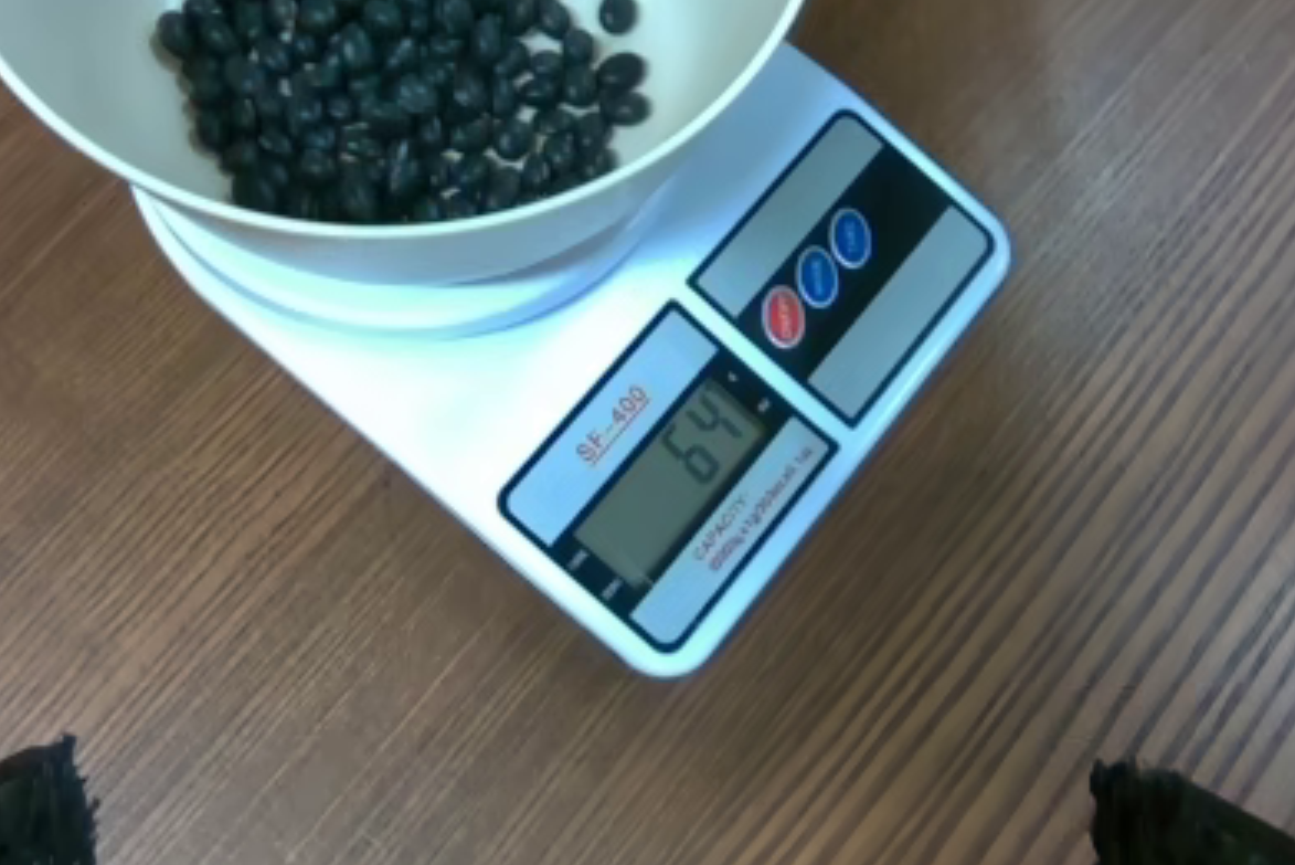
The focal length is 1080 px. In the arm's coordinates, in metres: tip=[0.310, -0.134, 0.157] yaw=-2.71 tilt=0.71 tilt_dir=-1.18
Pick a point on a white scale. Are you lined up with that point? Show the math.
White scale: at (637, 399)
Spot straight below the gripper: (582, 751)
Error right in the picture ≈ 0.011 m
Error up in the picture ≈ 0.083 m
Picture right, in the arm's axes = (cos(yaw), sin(yaw)) = (cos(-2.71), sin(-2.71)) = (-0.908, -0.418)
Picture up, in the arm's axes = (-sin(yaw), cos(yaw)) = (0.418, -0.908)
Move = error right * picture right + error up * picture up = 0.011 * (-0.908, -0.418) + 0.083 * (0.418, -0.908) = (0.025, -0.080) m
Goal = tip + move = (0.310, -0.134) + (0.025, -0.080) = (0.335, -0.214) m
Distance to move = sqrt(0.025^2 + (-0.080)^2) = 0.084 m
Lined up (within 0.02 m)? 0.084 >= 0.02, so no
